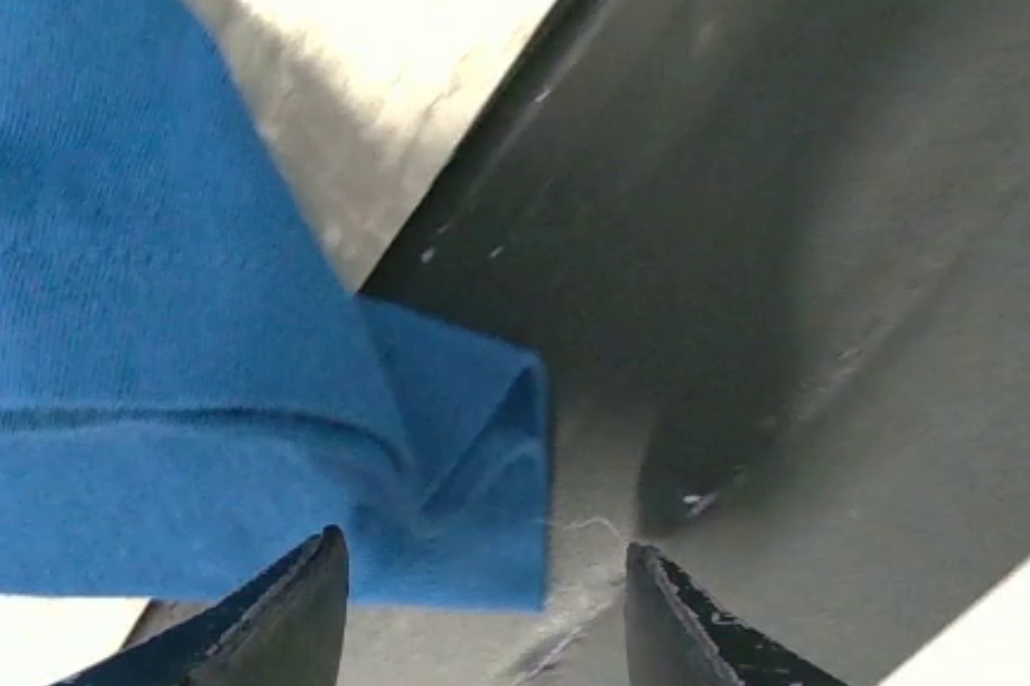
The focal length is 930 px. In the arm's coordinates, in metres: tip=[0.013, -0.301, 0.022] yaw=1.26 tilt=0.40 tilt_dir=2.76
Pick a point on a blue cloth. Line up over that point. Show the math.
Blue cloth: at (74, 361)
Spot straight below the gripper: (485, 533)
Gap right in the image ≈ -0.052 m
Gap up in the image ≈ 0.039 m
Image right, in the arm's axes = (cos(yaw), sin(yaw)) = (cos(1.26), sin(1.26)) = (0.306, 0.952)
Image up, in the arm's axes = (-sin(yaw), cos(yaw)) = (-0.952, 0.306)
Move = gap right * image right + gap up * image up = -0.052 * (0.306, 0.952) + 0.039 * (-0.952, 0.306) = (-0.053, -0.038) m
New position = tip + move = (0.013, -0.301) + (-0.053, -0.038) = (-0.040, -0.339) m
Distance to move = sqrt((-0.053)^2 + (-0.038)^2) = 0.065 m
Lined up to begin with (within 0.02 m)? 0.065 >= 0.02, so no
